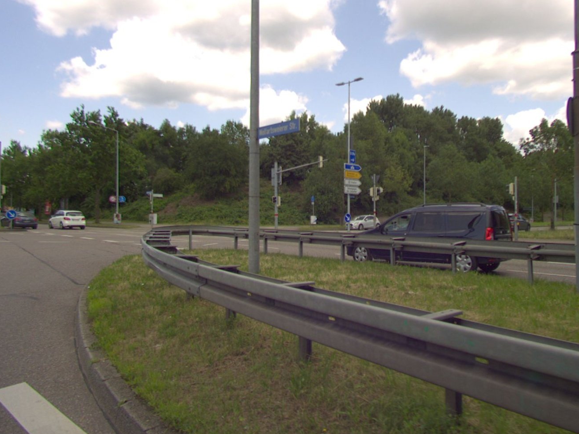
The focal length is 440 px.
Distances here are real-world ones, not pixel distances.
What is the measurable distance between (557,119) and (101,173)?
4448 cm

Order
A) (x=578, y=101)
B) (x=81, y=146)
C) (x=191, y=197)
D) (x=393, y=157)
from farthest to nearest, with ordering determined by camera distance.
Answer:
1. (x=393, y=157)
2. (x=191, y=197)
3. (x=81, y=146)
4. (x=578, y=101)

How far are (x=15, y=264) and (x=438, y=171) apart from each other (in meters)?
53.9

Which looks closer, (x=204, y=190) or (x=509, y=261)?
(x=509, y=261)

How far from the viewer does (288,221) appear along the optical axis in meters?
52.4

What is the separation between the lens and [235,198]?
182 ft

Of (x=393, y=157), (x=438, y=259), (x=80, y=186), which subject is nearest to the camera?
(x=438, y=259)

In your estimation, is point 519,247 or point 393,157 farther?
point 393,157

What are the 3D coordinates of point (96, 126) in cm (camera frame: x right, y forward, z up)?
(-1921, 4519, 885)

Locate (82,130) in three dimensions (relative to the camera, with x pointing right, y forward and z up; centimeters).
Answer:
(-2121, 4660, 867)

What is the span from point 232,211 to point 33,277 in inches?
1655

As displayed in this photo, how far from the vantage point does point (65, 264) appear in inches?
504

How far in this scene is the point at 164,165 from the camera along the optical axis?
67541mm

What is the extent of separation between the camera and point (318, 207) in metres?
55.1

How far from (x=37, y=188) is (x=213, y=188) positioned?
3025 centimetres

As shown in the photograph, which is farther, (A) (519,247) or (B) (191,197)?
(B) (191,197)

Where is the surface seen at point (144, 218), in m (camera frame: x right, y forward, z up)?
(-17.75, 55.55, -0.18)

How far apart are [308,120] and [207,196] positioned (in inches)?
1135

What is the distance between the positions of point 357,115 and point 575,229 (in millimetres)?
61052

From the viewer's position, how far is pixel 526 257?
7.38 metres

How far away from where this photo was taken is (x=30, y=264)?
12.7 metres

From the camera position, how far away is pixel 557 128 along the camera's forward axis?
2922cm

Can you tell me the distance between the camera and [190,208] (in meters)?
54.9
